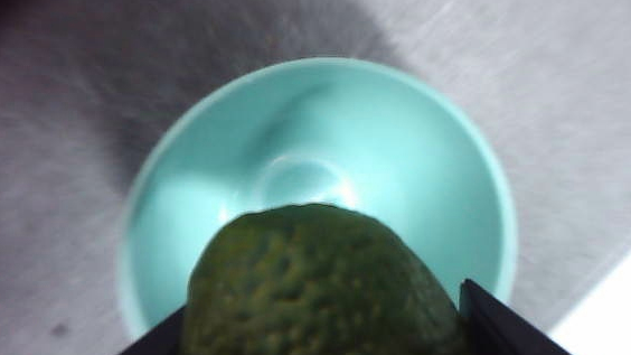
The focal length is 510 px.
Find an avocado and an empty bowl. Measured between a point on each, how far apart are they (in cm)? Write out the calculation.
Avocado: pixel (320, 336), depth ≈ 7.4 cm
Empty bowl: pixel (325, 175), depth ≈ 20.9 cm
Difference across the image ≈ 2.4 cm
Depth difference = 20.9 - 7.4 = 13.5 cm
Straight-line distance = sqrt(difference across the image^2 + depth difference^2) = sqrt(2.4^2 + 13.5^2) = 13.7 cm
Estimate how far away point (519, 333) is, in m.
0.094
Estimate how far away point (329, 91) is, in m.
0.172
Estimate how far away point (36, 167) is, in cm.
19.4
